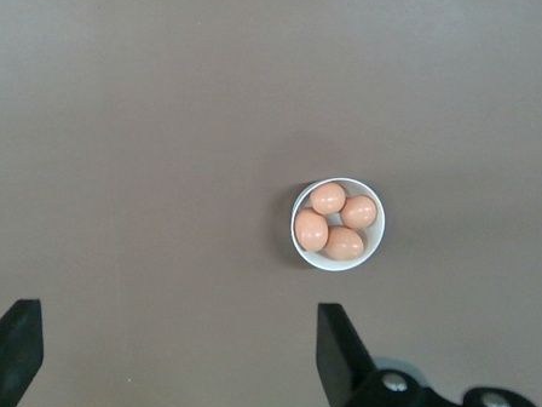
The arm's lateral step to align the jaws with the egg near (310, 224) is 13.2 centimeters to the right.
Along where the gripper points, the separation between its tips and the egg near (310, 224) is 40.4 centimeters.
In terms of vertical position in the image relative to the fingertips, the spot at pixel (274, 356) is further down.
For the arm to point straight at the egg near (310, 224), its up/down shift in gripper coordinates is 8.9 centimeters down.
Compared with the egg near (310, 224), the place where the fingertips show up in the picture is lower.
